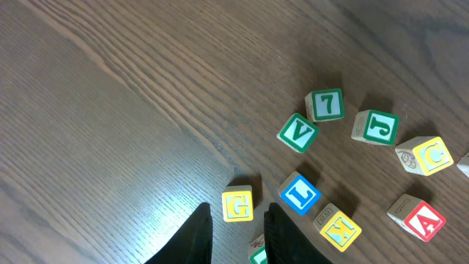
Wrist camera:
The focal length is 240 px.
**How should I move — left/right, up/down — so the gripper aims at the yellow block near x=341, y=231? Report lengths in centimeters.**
right: 10.4; down: 11.7

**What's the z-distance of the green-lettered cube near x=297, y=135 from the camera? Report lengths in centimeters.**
23.8

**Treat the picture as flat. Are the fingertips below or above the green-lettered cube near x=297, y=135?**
Below.

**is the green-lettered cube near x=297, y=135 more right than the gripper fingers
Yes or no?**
Yes.

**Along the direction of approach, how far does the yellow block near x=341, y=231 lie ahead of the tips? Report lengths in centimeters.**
9.5

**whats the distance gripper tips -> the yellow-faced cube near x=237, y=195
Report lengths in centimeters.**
14.8

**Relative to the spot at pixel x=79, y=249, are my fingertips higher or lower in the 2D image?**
Higher.

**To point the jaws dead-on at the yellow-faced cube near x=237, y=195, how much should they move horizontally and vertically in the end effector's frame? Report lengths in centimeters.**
right: 0.1; down: 9.1

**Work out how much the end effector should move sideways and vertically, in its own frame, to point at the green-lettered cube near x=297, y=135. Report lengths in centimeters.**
right: 6.1; down: 3.5

